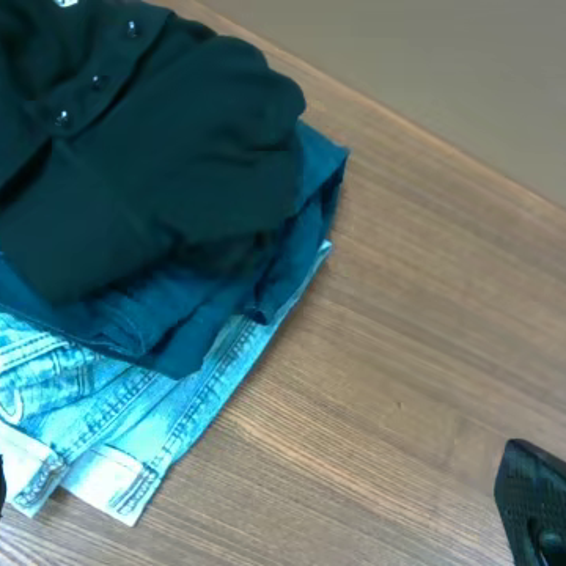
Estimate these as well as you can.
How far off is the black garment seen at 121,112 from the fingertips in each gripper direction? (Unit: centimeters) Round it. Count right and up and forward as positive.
(-8, 3, 24)
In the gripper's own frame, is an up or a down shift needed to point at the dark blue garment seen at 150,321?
down
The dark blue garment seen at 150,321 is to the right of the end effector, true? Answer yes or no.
No.
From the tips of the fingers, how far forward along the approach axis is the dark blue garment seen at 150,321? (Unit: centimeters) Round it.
17
